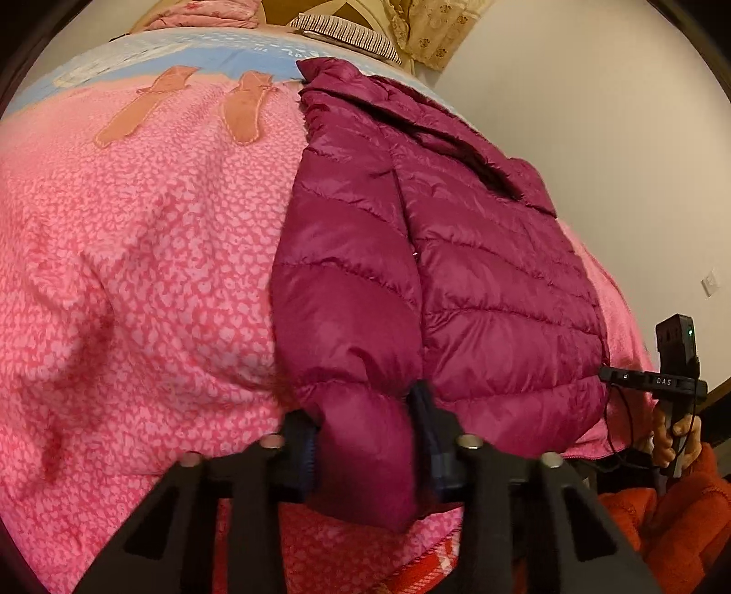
The surface at (251, 244) sits 12 centimetres from the camera.
The distance from the camera to the surface at (505, 104) exceeds that to the surface at (382, 554) by 139 centimetres.
The surface at (159, 261) has a depth from the camera of 9 centimetres.
From the surface at (159, 261) to the surface at (251, 244) it is 5 centimetres.
A straight line from the surface at (321, 109) to the surface at (382, 554) would be 32 centimetres long.
Along the camera's viewing axis, the surface at (321, 109) is 21 centimetres out.
The camera sees the surface at (468, 98) at a depth of 166 centimetres.
